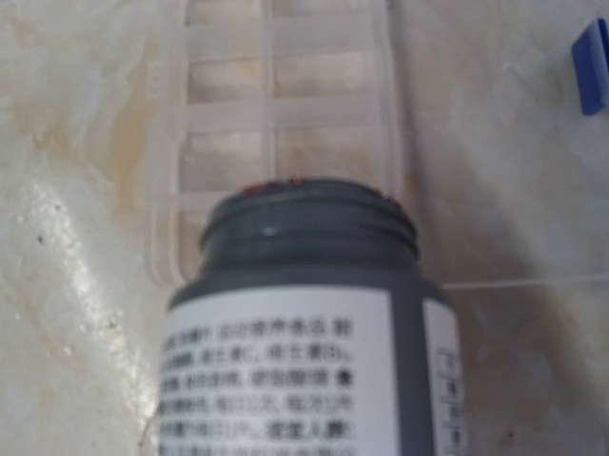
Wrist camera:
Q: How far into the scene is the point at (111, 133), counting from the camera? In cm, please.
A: 15.3 cm.
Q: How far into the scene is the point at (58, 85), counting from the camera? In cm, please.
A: 15.9 cm.
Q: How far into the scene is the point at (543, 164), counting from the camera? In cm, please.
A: 13.8 cm.
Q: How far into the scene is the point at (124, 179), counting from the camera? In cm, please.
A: 15.1 cm.
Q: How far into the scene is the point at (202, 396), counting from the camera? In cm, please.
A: 6.1 cm.
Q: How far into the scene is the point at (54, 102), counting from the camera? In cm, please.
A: 15.8 cm.
